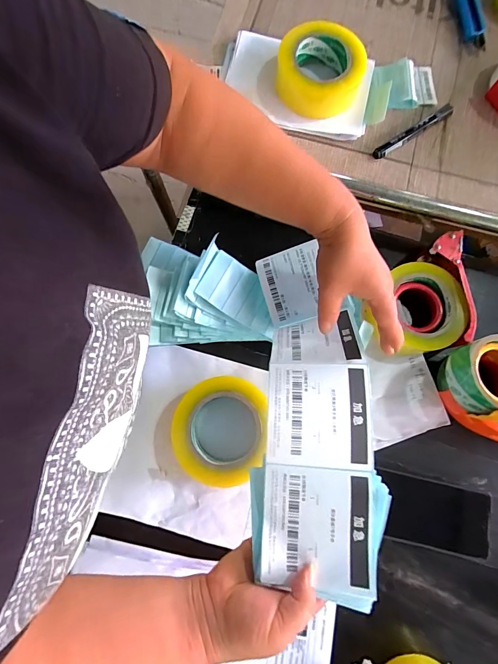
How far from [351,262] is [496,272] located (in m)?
0.33

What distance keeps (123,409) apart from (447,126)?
1.934 feet

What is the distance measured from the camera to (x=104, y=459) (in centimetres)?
26.0

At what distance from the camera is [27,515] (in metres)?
0.20

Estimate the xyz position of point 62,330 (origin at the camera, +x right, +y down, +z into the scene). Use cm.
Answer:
(-10.3, -0.1, 19.7)

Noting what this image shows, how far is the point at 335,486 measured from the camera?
1.107 ft

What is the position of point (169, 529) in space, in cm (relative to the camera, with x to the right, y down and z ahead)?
(-9.3, 23.1, 43.5)

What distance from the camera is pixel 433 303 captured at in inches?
18.07

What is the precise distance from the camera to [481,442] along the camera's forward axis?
1.509ft

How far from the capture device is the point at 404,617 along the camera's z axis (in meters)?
0.42

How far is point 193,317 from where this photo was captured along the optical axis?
1.504ft

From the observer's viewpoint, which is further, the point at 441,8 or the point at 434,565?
the point at 441,8

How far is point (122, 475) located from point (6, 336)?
320 millimetres

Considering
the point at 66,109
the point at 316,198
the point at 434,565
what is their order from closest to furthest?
1. the point at 66,109
2. the point at 316,198
3. the point at 434,565

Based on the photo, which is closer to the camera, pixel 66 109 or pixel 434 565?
pixel 66 109

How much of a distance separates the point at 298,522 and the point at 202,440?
0.16 metres

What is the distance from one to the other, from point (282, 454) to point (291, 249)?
253 mm

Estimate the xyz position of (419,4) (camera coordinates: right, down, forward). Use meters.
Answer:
(0.293, -0.562, 0.550)

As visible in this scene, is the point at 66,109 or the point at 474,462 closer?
the point at 66,109

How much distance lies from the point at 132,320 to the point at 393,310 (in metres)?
0.25

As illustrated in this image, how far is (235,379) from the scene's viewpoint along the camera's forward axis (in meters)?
0.42

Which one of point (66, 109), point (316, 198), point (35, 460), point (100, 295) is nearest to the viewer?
point (66, 109)

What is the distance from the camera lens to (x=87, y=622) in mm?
298
